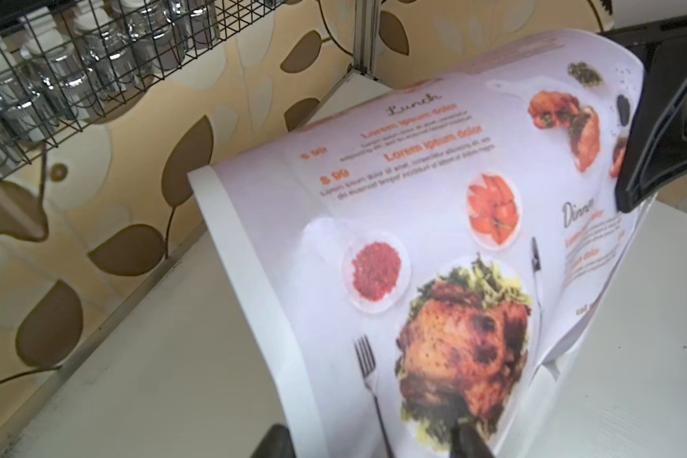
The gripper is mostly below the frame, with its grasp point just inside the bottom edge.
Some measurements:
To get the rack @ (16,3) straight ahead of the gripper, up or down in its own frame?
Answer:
up
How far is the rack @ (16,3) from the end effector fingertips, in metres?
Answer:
0.207
